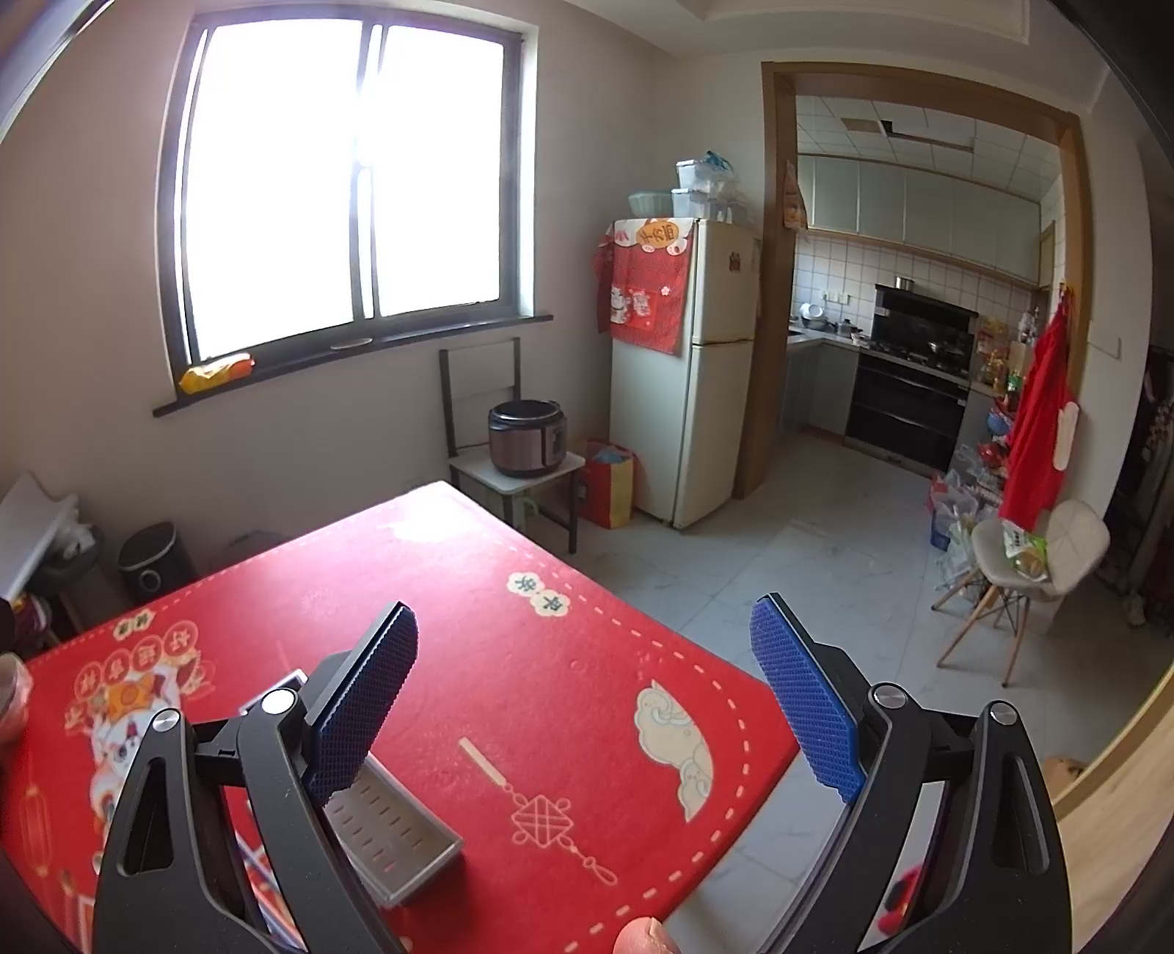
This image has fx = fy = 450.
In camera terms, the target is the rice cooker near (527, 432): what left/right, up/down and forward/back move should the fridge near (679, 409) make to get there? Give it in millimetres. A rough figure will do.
577 mm to the left, then 141 mm down, then 332 mm back
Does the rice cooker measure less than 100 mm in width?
no
